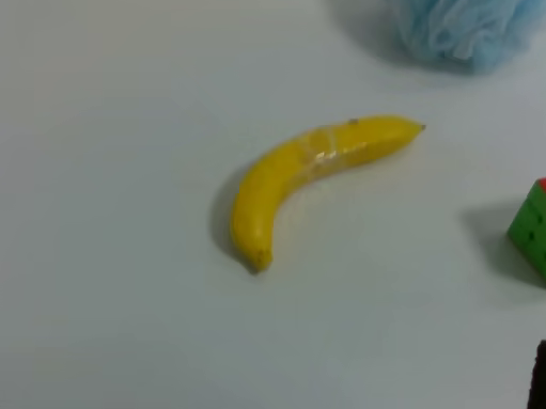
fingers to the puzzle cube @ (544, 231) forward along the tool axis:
304 mm
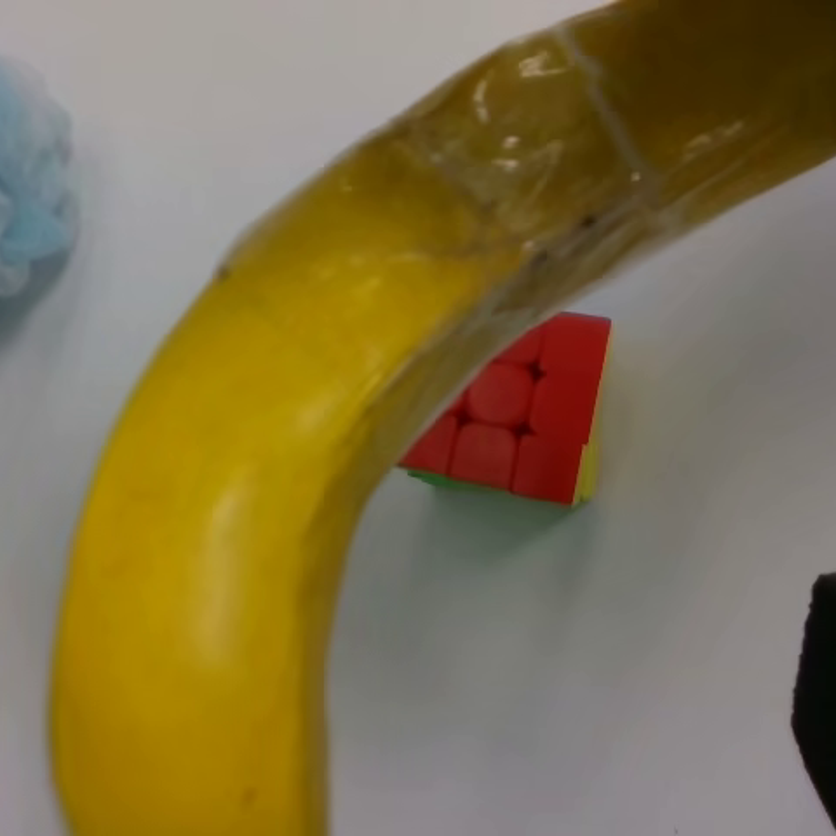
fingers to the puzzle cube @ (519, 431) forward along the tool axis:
180 mm
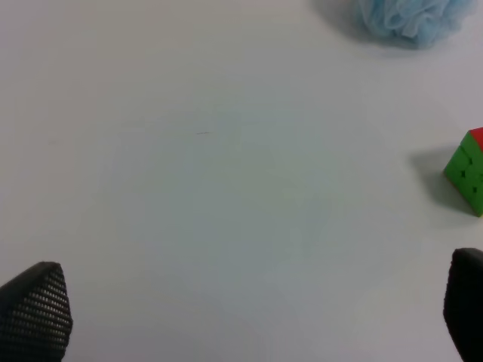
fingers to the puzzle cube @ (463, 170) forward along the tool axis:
281 mm
